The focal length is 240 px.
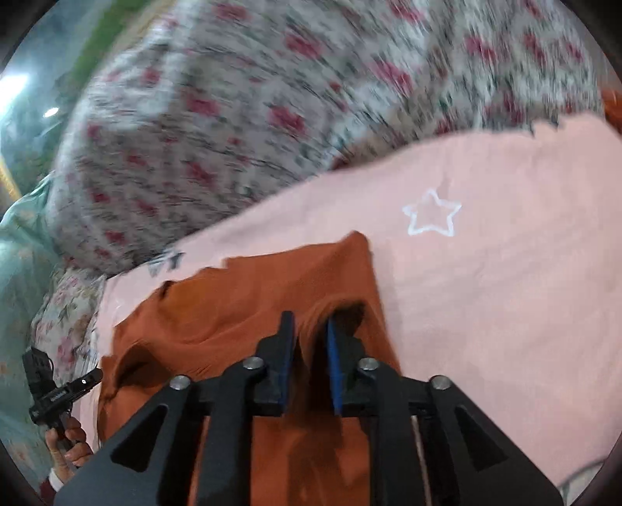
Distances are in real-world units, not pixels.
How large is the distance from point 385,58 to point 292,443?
377 mm

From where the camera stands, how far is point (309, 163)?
0.975ft

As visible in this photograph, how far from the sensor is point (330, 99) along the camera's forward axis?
0.797 ft

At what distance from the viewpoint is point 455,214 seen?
18.0 centimetres

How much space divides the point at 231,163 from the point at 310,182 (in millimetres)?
113

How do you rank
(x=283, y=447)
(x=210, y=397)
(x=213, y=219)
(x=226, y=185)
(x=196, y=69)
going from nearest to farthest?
(x=210, y=397) → (x=283, y=447) → (x=196, y=69) → (x=226, y=185) → (x=213, y=219)

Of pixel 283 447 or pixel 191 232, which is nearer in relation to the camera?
pixel 283 447

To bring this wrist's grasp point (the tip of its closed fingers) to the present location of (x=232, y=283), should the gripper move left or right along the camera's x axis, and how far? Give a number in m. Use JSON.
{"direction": "left", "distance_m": 0.087}

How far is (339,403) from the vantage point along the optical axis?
0.066m

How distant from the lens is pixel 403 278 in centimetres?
17.7

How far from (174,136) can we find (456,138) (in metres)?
0.364

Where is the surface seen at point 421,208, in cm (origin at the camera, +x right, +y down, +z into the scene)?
(10.6, -4.4, 20.3)

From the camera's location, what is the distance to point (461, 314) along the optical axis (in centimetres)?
13.7

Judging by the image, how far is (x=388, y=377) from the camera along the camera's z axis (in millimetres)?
72

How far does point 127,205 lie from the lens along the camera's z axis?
34.0cm

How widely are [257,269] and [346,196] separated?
5.08 inches

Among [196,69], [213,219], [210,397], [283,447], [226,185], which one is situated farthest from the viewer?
[213,219]

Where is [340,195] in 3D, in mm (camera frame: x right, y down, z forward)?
(37, -71, 270)

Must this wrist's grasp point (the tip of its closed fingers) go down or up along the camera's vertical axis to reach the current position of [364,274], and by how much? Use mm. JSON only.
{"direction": "up", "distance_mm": 23}

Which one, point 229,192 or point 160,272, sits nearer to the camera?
point 229,192

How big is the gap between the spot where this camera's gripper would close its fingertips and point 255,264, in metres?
0.144

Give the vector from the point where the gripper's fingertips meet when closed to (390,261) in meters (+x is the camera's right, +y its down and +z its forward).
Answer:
(0.067, -0.032, 0.063)

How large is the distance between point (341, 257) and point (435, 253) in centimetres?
7.8

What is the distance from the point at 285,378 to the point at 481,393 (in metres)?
0.126

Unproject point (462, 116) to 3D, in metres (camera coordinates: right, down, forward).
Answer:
(0.194, -0.175, 0.215)

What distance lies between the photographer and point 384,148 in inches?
10.54

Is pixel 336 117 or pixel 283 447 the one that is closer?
pixel 283 447
